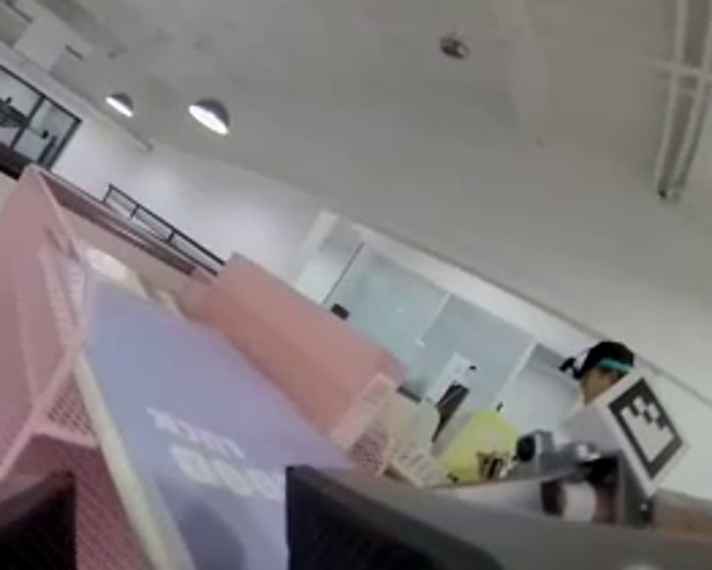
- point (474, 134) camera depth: 4.13m.
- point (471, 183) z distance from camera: 4.03m.
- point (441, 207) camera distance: 4.06m.
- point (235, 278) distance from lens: 0.44m.
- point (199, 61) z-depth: 4.80m.
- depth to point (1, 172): 0.40m.
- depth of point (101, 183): 5.30m.
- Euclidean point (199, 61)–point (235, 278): 5.62m.
